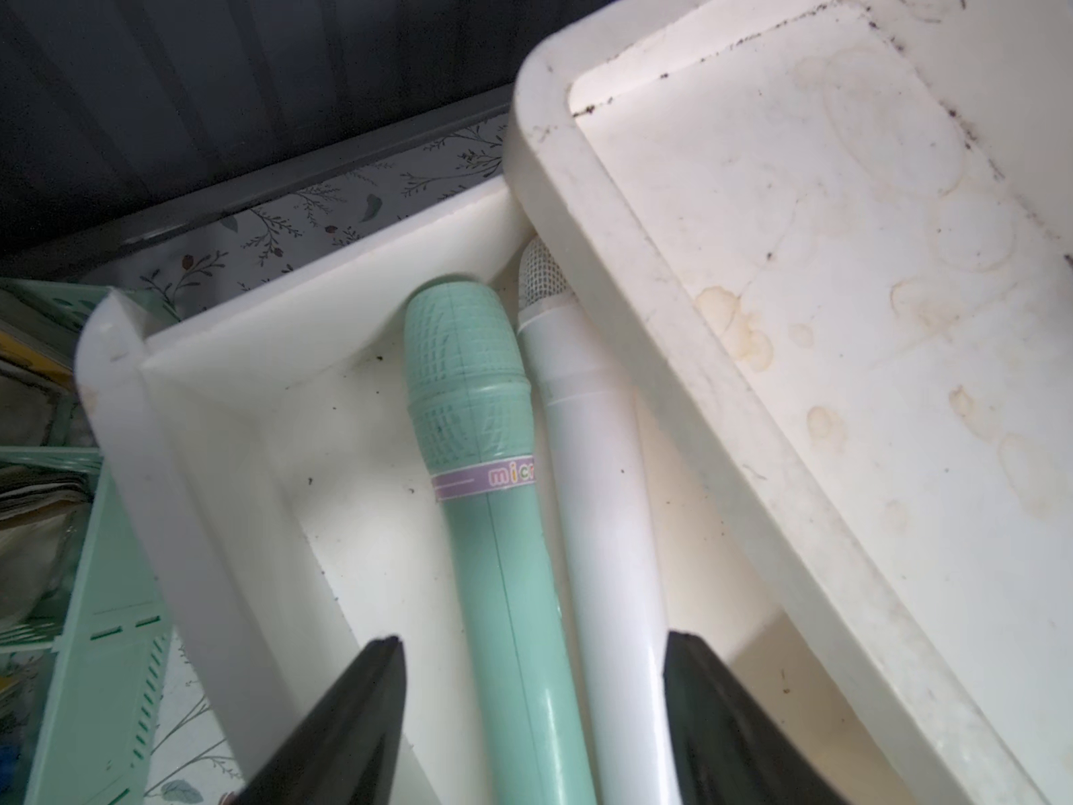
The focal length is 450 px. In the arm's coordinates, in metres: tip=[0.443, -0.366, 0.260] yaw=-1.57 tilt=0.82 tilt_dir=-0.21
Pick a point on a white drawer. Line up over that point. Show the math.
White drawer: pixel (121, 391)
Where the gripper would land: (522, 652)
Offset right in the picture: about -0.101 m
Offset up in the picture: about 0.057 m
Picture right, in the arm's axes = (cos(yaw), sin(yaw)) = (cos(-1.57), sin(-1.57)) = (0.001, -1.000)
Picture up, in the arm's axes = (-sin(yaw), cos(yaw)) = (1.000, 0.001)
Move = offset right * picture right + offset up * picture up = -0.101 * (0.001, -1.000) + 0.057 * (1.000, 0.001) = (0.057, 0.101) m
Goal = tip + move = (0.443, -0.366) + (0.057, 0.101) = (0.500, -0.265) m
Length of the move = sqrt(0.057^2 + 0.101^2) = 0.116 m
Lined up already (within 0.02 m)? 0.116 >= 0.02, so no
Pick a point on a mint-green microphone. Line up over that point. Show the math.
Mint-green microphone: pixel (484, 432)
Where the gripper would land: (522, 652)
Offset right in the picture: about -0.007 m
Offset up in the picture: about 0.055 m
Picture right, in the arm's axes = (cos(yaw), sin(yaw)) = (cos(-1.57), sin(-1.57)) = (0.001, -1.000)
Picture up, in the arm's axes = (-sin(yaw), cos(yaw)) = (1.000, 0.001)
Move = offset right * picture right + offset up * picture up = -0.007 * (0.001, -1.000) + 0.055 * (1.000, 0.001) = (0.055, 0.007) m
Goal = tip + move = (0.443, -0.366) + (0.055, 0.007) = (0.498, -0.359) m
Length of the move = sqrt(0.055^2 + 0.007^2) = 0.055 m
Lined up already (within 0.02 m)? 0.055 >= 0.02, so no
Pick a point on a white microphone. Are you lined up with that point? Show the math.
White microphone: pixel (588, 455)
Where the gripper would land: (522, 652)
Offset right in the picture: about 0.028 m
Offset up in the picture: about 0.050 m
Picture right, in the arm's axes = (cos(yaw), sin(yaw)) = (cos(-1.57), sin(-1.57)) = (0.001, -1.000)
Picture up, in the arm's axes = (-sin(yaw), cos(yaw)) = (1.000, 0.001)
Move = offset right * picture right + offset up * picture up = 0.028 * (0.001, -1.000) + 0.050 * (1.000, 0.001) = (0.050, -0.028) m
Goal = tip + move = (0.443, -0.366) + (0.050, -0.028) = (0.493, -0.394) m
Length of the move = sqrt(0.050^2 + (-0.028)^2) = 0.057 m
Lined up (within 0.02 m)? 0.057 >= 0.02, so no
